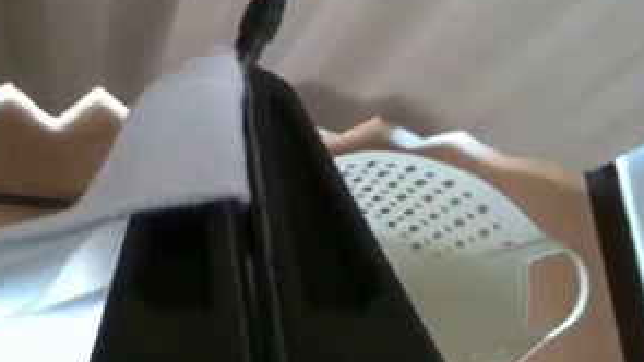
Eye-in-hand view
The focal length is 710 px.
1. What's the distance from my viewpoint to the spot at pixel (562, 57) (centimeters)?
127.9 centimeters
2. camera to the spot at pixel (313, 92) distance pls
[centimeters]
139.1 centimeters
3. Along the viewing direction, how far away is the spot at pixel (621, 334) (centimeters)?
161.6 centimeters
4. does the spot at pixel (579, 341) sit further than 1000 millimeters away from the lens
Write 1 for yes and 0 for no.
1
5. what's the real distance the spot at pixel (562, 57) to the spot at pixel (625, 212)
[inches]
19.6 inches
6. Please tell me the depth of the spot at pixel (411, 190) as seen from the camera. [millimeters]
1325 millimeters
